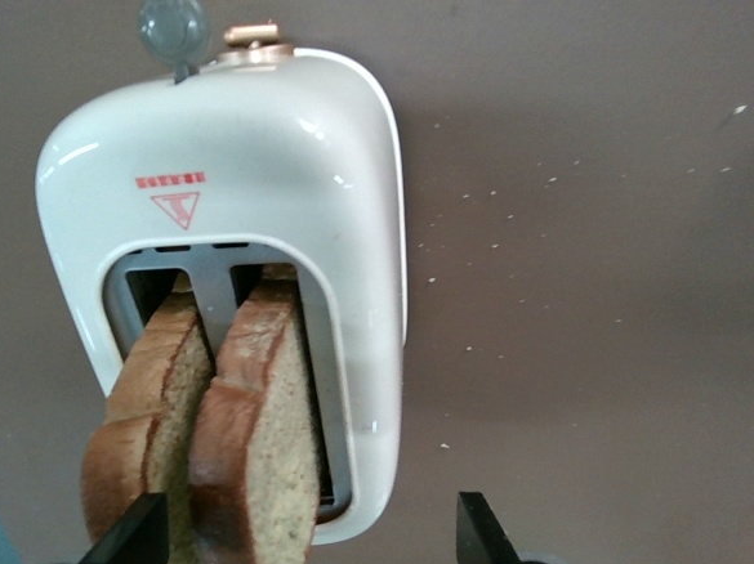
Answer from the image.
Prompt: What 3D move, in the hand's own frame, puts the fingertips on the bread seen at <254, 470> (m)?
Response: left 0.018 meters, then up 0.015 meters, then back 0.009 meters

